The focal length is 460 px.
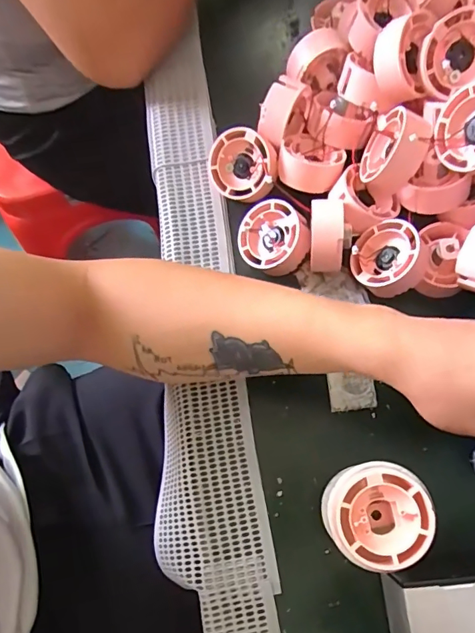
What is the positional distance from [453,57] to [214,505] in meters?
0.377

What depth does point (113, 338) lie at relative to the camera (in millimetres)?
325

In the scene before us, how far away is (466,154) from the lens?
0.341 m

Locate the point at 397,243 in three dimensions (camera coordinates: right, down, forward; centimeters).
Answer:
(12.8, -5.3, 37.2)

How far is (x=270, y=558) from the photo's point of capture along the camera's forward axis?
318mm

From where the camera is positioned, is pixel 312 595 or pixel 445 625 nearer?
pixel 445 625

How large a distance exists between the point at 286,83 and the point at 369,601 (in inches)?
16.14

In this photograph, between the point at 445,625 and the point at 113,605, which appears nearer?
the point at 445,625

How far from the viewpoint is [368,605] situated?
298 millimetres

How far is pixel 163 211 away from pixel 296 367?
0.815ft

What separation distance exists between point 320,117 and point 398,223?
11.8 cm

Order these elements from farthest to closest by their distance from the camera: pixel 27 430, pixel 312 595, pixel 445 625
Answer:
pixel 27 430, pixel 312 595, pixel 445 625

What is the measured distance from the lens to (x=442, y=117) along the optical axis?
0.346 m

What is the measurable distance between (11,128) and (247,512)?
23.53 inches

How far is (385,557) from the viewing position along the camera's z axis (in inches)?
9.38

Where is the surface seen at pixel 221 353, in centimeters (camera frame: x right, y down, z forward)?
(-1.0, 2.9, 31.2)

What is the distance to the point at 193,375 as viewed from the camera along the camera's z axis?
331mm

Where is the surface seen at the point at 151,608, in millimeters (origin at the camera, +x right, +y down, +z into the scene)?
(-79, 274, 395)

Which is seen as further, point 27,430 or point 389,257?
point 27,430

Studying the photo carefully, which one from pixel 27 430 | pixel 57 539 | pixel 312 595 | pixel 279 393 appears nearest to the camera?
pixel 312 595

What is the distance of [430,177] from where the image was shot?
373 millimetres

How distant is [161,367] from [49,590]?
0.248 m

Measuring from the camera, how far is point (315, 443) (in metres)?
0.347
